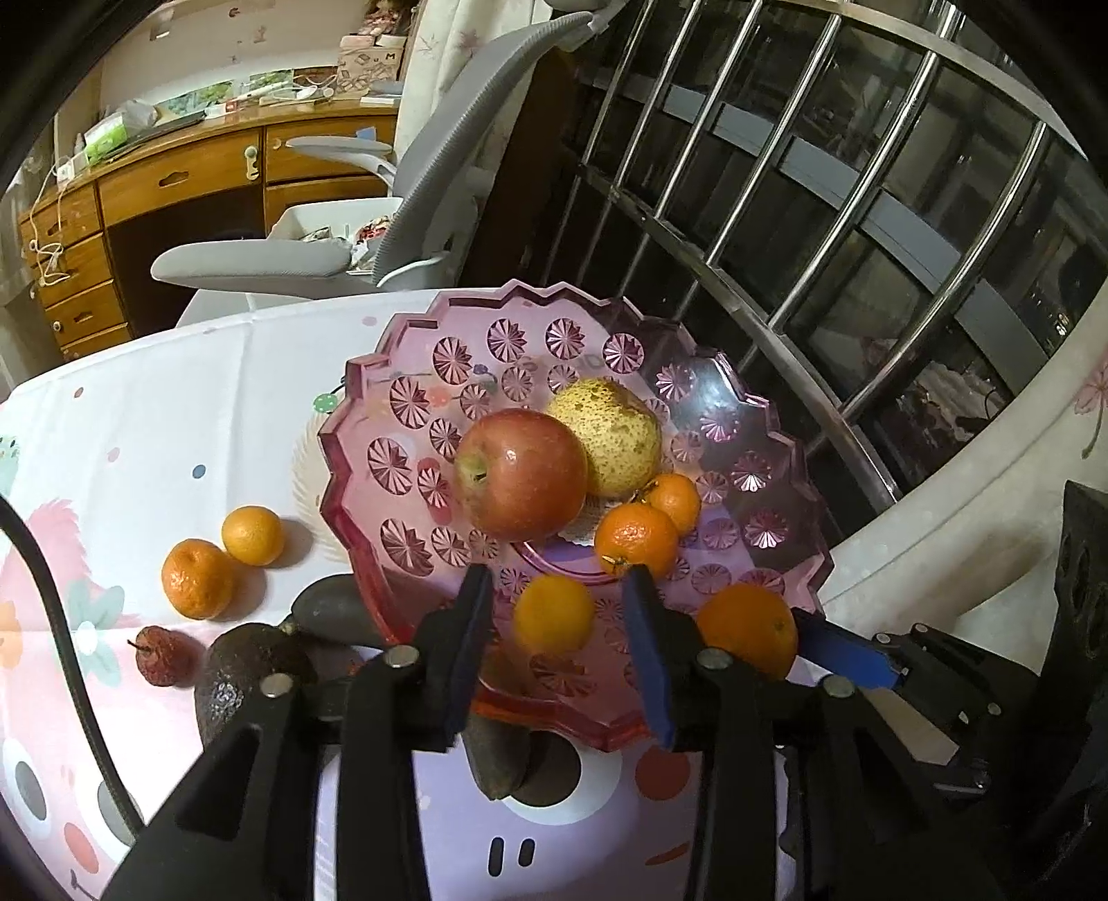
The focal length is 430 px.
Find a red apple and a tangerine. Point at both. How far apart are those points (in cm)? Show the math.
Red apple: pixel (521, 467), depth ≈ 18.9 cm
Tangerine: pixel (632, 533), depth ≈ 21.0 cm
Gap in the image plane ≈ 6.3 cm
Depth gap = 21.0 - 18.9 = 2.1 cm
Straight-line distance = √(gap in the image plane² + depth gap²) = √(6.3² + 2.1²) = 6.6 cm
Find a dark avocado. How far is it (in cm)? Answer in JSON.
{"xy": [244, 655], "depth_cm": 12.0}
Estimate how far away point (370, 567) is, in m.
0.14
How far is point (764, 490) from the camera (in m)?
0.25
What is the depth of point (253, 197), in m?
0.67
